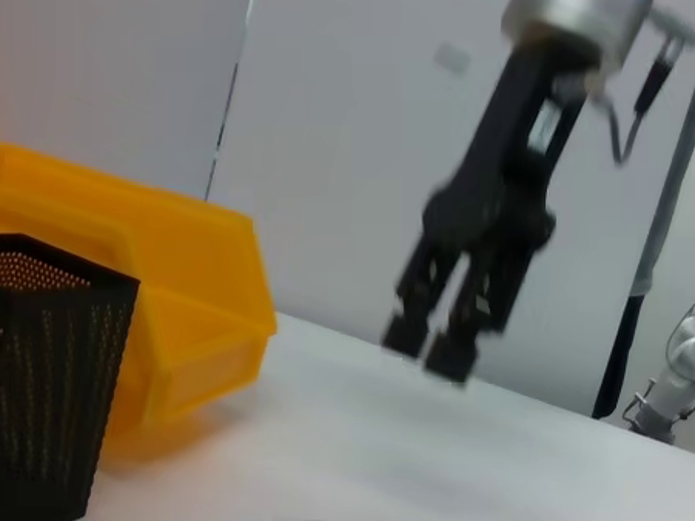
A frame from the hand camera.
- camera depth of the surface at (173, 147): 83.6 centimetres.
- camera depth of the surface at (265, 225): 88.9 centimetres.
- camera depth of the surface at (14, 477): 36.4 centimetres.
